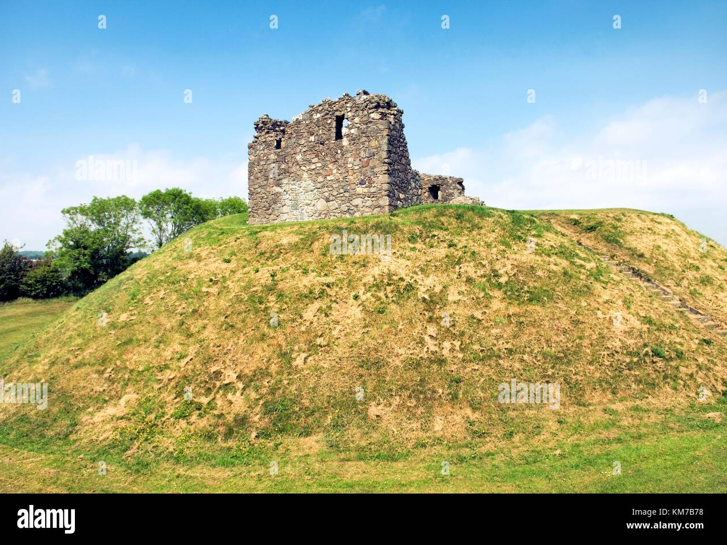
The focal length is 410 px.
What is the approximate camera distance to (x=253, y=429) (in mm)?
15626

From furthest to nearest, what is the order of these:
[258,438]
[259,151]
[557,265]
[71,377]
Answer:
[259,151], [557,265], [71,377], [258,438]

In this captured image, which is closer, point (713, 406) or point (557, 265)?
point (713, 406)

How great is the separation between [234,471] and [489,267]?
49.5 feet

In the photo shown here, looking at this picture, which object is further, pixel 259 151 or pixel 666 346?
pixel 259 151

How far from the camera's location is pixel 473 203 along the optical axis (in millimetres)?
34445

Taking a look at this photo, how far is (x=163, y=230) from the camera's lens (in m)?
79.6

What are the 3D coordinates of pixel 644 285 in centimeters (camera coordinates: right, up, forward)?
(1636, -73, 2422)

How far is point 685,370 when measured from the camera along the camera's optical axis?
61.0 feet

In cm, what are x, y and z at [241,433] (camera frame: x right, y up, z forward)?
(-457, -604, 1550)

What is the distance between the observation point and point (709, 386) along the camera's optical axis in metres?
18.1

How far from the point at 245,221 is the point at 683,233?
32.2m

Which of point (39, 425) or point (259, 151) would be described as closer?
point (39, 425)

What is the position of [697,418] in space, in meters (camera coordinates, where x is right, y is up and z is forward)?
(13.06, -5.72, 16.31)

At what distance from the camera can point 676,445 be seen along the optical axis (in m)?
14.5

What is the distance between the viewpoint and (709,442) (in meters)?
14.7

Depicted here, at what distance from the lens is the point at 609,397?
17064mm

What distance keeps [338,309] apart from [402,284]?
11.4 feet

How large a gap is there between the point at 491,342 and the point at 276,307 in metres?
10.1

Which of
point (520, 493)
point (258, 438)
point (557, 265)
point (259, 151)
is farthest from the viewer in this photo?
point (259, 151)

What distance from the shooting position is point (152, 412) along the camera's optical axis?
16717 mm

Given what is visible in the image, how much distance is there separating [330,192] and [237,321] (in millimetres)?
10693

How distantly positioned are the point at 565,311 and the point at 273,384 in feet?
45.9
